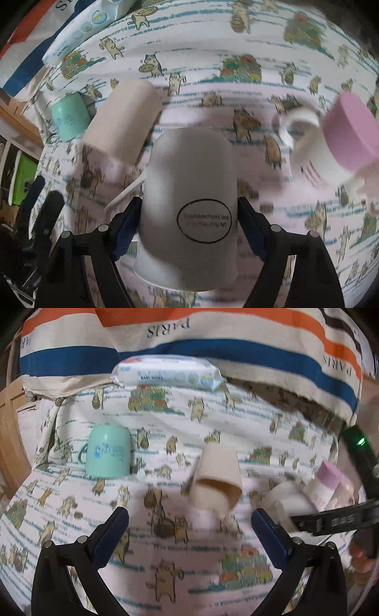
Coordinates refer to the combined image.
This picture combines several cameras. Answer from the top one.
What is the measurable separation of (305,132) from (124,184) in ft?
0.770

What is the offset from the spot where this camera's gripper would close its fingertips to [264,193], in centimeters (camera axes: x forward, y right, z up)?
(1.4, 8.2, -0.1)

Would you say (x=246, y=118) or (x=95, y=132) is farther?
(x=246, y=118)

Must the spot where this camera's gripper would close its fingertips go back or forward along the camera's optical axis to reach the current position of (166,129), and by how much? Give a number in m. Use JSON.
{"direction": "forward", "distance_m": 0.068}

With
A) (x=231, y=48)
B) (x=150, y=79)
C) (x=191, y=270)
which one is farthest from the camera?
(x=150, y=79)

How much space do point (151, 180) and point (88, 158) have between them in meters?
0.176

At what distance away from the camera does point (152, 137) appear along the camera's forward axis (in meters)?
0.199

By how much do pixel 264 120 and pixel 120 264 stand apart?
0.900 feet

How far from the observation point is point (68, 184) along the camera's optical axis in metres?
0.209

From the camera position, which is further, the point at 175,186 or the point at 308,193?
the point at 308,193

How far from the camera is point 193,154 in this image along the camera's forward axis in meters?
0.100

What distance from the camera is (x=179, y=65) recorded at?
20.4 centimetres

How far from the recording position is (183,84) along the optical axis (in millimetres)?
231

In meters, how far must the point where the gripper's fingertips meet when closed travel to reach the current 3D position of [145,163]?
0.087

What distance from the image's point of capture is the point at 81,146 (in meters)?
0.216

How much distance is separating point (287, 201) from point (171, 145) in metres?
0.140

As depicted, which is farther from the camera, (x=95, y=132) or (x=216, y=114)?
(x=216, y=114)

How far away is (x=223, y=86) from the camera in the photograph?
8.33 inches

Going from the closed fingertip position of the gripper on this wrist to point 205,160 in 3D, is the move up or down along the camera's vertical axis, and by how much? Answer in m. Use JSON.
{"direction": "up", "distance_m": 0.036}

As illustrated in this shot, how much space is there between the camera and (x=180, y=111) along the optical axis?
0.679 feet

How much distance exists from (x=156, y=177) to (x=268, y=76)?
0.246m

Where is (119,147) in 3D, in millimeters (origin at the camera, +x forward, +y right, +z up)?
(144, -76, 13)

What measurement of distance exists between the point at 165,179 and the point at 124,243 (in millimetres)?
50

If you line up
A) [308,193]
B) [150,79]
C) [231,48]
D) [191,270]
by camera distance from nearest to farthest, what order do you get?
[191,270], [308,193], [231,48], [150,79]

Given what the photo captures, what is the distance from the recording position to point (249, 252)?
122 millimetres

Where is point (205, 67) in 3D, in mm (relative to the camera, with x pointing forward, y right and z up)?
(207, 28, 154)

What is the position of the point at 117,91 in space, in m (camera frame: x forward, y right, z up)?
(0.157, -0.092, 0.089)
